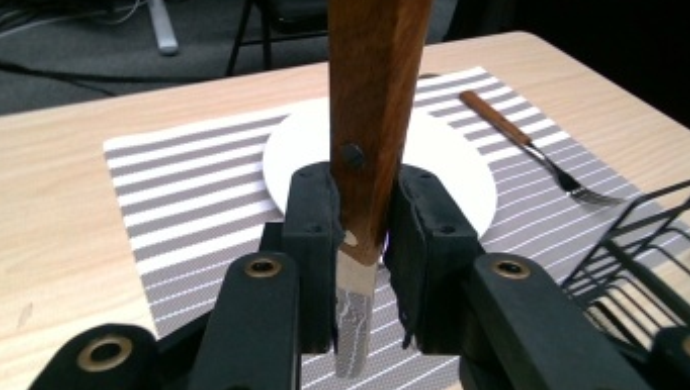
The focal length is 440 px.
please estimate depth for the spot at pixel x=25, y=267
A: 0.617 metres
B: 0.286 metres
B: 0.286 metres
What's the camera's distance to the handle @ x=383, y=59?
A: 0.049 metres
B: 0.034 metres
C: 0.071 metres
C: 0.071 metres
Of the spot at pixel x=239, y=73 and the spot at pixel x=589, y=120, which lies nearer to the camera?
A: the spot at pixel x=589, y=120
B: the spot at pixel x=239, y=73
A: the spot at pixel x=589, y=120
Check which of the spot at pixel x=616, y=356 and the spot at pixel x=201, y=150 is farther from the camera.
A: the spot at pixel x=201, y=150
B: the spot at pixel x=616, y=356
A: the spot at pixel x=201, y=150
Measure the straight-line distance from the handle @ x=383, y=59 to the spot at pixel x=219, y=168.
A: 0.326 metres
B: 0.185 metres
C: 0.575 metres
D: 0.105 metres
A: 0.326 metres
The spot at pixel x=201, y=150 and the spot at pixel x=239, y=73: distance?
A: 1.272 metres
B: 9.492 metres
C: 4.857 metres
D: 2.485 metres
A: 1.272 metres
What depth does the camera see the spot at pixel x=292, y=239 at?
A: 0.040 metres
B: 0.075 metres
B: 0.075 metres
